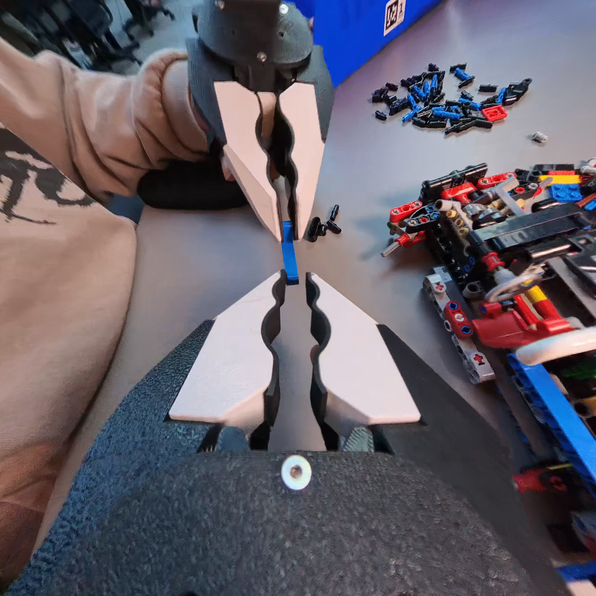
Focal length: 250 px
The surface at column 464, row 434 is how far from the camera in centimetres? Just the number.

6.0

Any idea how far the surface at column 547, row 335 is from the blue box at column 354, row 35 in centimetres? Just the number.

39.0

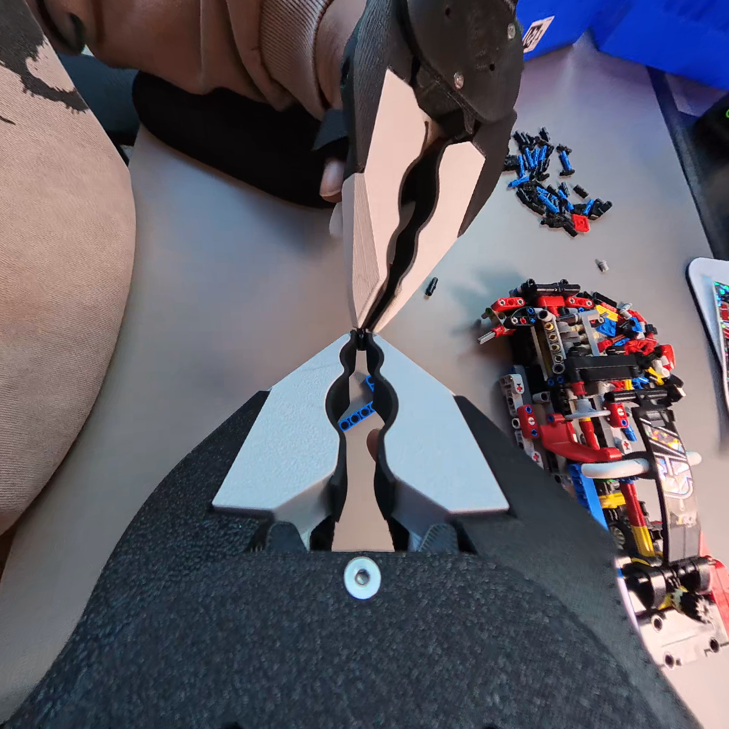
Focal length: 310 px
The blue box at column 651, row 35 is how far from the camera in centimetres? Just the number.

39.4

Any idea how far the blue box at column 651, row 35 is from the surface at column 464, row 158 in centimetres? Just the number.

52.0

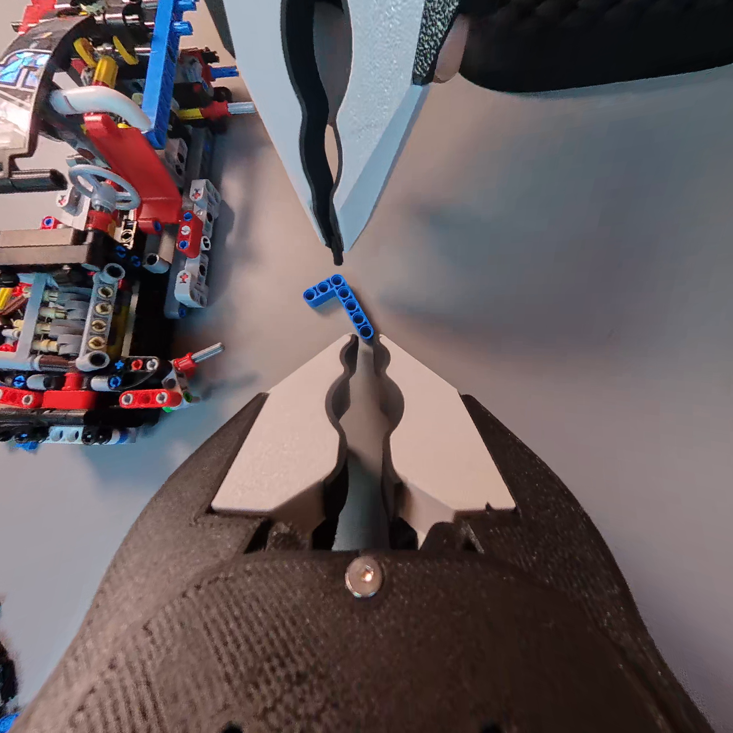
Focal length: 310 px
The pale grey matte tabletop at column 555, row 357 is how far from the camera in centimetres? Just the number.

14.9

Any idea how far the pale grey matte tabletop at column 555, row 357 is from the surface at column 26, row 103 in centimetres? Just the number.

24.2

